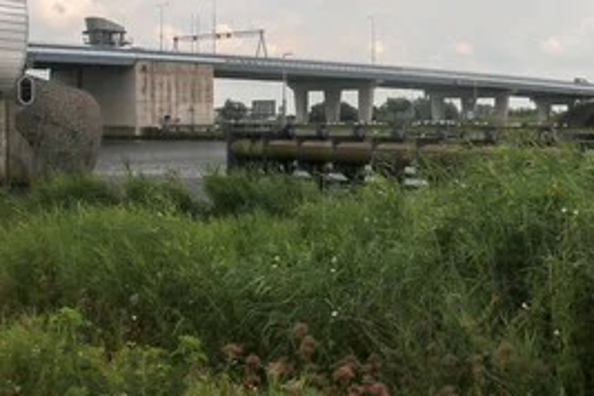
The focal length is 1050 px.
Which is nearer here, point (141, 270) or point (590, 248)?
point (590, 248)

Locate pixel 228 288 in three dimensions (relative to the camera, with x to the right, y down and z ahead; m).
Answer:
(-0.58, 0.77, 9.28)

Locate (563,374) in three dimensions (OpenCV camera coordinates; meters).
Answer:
(1.68, 1.11, 6.57)

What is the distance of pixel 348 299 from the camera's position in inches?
333

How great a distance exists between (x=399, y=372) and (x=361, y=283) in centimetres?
125

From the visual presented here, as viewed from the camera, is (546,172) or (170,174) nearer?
(546,172)

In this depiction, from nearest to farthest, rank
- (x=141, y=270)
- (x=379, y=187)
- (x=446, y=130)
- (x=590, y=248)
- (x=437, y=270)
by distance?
1. (x=590, y=248)
2. (x=437, y=270)
3. (x=141, y=270)
4. (x=379, y=187)
5. (x=446, y=130)

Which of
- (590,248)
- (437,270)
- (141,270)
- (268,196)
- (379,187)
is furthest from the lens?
(268,196)

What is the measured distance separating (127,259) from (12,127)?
169 ft

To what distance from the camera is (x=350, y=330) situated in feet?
27.2

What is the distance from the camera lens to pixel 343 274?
8943mm

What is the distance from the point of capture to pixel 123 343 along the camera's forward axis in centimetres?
870

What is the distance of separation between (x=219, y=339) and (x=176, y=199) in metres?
9.39

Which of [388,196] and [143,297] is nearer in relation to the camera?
[143,297]

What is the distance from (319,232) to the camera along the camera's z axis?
1144 centimetres

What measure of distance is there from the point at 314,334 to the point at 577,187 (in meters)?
2.42

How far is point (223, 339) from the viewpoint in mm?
8987

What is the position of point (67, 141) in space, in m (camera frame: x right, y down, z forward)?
(-12.09, -3.08, 57.39)

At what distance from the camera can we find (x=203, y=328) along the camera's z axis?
30.2 ft

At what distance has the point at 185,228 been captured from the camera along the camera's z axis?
11693 millimetres

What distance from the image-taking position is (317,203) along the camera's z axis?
14357 millimetres

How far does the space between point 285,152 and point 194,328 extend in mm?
39486

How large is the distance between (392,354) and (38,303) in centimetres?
432
